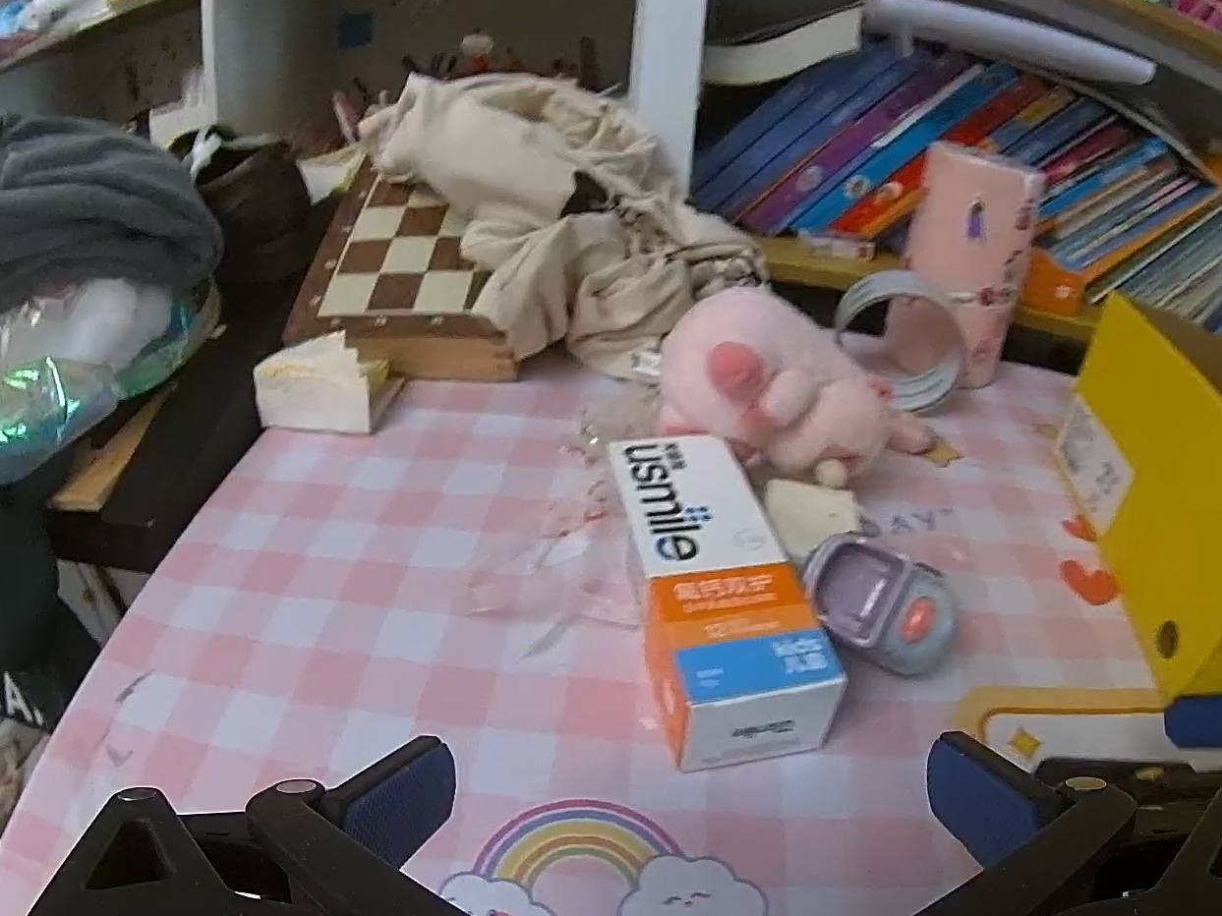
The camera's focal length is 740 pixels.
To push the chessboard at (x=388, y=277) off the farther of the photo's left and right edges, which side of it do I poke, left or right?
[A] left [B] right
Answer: [A] left
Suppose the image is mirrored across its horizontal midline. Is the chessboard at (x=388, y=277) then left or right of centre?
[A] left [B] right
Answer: [A] left
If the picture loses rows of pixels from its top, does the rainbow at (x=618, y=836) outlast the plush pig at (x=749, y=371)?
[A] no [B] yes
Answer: [B] yes
